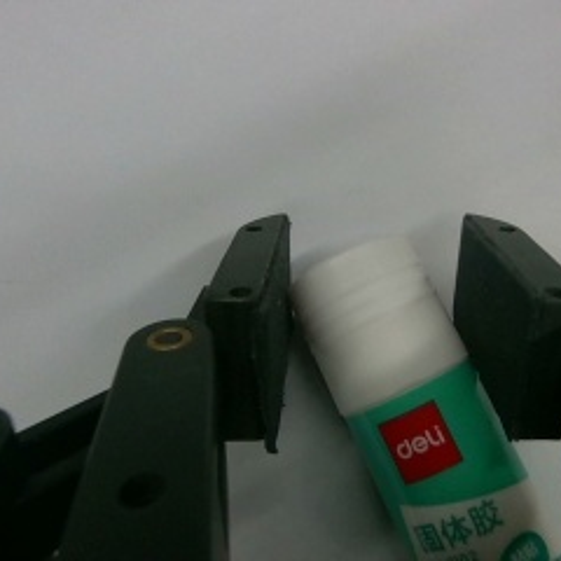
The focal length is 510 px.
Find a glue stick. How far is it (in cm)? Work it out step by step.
Location: (449, 478)
Edges: (364, 450), (483, 391)
Size in the image = sqrt((483 - 364)**2 + (450 - 391)**2) = 133 px
True size ~ 2.2 cm
Distance = focal length * true size / size in the image = 510 * 2.2 / 133 = 8.4 cm
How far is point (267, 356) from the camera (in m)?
0.07
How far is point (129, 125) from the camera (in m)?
0.12
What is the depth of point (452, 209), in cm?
11.6
